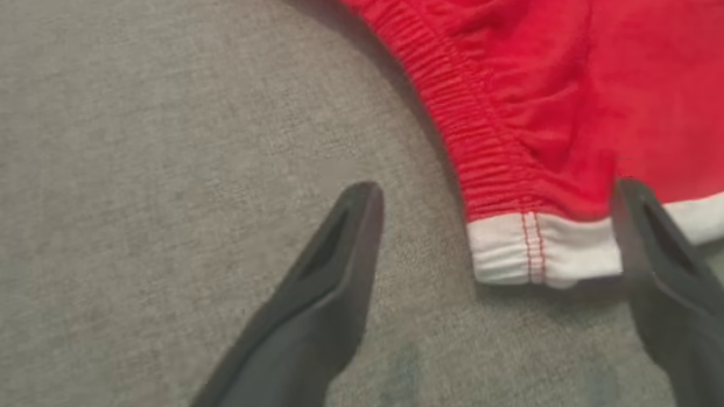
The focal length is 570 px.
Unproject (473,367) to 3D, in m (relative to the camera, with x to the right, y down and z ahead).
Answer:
(0.027, 0.040, 0.141)

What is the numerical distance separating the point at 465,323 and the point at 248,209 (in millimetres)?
67

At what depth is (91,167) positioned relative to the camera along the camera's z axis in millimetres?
181

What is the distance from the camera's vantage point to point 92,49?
21.3 centimetres

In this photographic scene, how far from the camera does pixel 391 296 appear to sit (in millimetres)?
151

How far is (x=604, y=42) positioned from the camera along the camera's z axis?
6.80 inches

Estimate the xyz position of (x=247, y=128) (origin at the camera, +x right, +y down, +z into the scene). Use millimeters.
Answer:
(-33, -23, 183)

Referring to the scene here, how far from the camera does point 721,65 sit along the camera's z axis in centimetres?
16.9

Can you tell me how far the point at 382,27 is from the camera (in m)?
0.176

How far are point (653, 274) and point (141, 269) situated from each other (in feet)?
0.419

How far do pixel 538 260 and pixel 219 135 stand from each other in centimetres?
10.2

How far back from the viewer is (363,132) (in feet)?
0.585

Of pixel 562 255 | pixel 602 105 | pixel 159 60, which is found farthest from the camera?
pixel 159 60

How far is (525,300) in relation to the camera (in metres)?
0.147

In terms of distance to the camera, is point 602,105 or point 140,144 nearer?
point 602,105

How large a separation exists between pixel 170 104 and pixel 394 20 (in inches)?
2.89

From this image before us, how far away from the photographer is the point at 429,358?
0.143m

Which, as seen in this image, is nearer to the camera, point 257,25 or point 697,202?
point 697,202

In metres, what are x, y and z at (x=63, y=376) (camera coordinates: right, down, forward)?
(-0.065, 0.038, 0.150)

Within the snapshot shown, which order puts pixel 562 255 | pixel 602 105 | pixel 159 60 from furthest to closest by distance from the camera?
pixel 159 60 > pixel 602 105 > pixel 562 255

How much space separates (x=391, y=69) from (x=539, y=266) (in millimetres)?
91

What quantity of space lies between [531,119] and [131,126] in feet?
0.389

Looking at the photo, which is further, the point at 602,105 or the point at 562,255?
the point at 602,105
